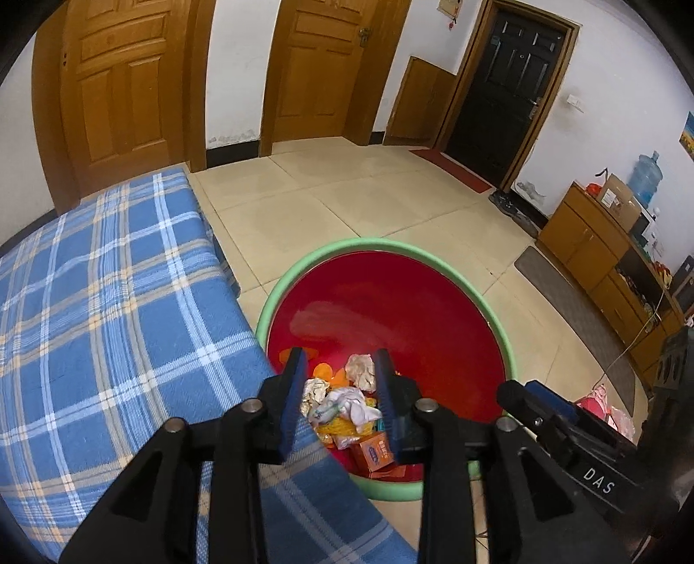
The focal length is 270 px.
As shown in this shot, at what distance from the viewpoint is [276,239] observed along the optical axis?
1065 millimetres

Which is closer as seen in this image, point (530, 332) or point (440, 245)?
point (530, 332)

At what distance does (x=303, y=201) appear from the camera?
128.1cm

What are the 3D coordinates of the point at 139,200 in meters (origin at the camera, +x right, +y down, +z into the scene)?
(-0.239, -0.101, 0.231)

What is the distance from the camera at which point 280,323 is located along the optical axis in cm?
23.9

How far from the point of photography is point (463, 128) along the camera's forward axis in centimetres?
217.8

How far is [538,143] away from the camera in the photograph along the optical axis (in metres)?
1.589

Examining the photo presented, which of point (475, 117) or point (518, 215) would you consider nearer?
point (518, 215)

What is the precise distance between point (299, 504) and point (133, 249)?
24.3 centimetres

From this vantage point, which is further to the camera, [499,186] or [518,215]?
[499,186]

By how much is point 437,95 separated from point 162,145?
7.697 feet

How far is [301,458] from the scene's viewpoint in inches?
5.03

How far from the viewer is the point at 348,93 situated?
5.712 feet

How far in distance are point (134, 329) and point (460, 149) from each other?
294.9 centimetres

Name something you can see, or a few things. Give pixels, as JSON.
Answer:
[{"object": "blue plaid tablecloth", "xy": [109, 304]}, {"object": "orange box", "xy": [375, 449]}]

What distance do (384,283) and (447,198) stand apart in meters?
1.640

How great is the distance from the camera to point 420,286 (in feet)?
0.995

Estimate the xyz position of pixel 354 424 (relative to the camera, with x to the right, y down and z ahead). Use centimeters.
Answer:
(1.4, 18.3, 32.2)
